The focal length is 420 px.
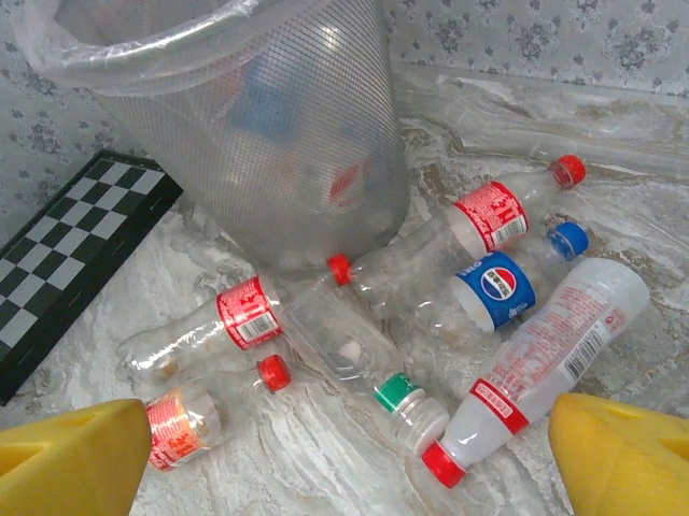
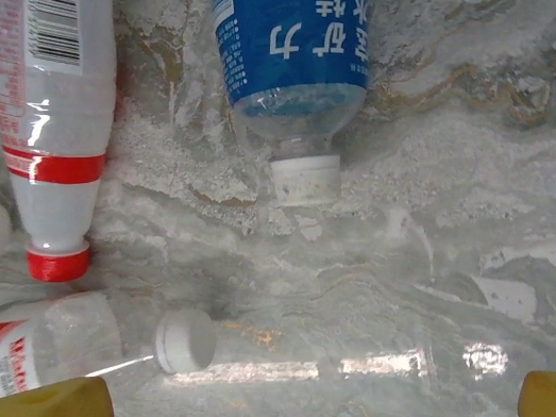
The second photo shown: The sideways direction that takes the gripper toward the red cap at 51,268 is left.
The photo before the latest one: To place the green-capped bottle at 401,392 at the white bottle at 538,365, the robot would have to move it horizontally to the right in the image.
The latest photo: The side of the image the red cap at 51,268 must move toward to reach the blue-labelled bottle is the right.
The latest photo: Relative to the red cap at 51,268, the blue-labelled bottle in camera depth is closer.
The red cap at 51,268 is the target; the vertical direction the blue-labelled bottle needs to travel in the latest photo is down.
